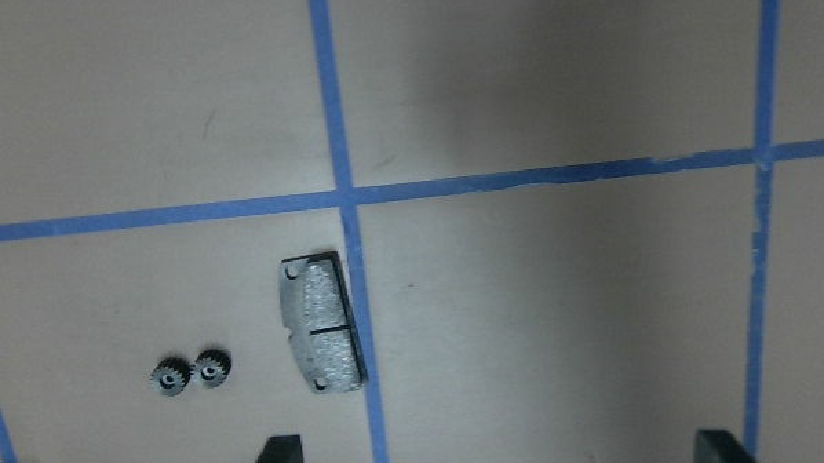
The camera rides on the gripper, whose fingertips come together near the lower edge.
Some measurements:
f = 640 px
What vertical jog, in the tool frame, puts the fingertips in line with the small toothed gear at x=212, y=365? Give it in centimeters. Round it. Down: 6 centimeters.
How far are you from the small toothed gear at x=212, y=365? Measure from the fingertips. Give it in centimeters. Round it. 28 centimeters.
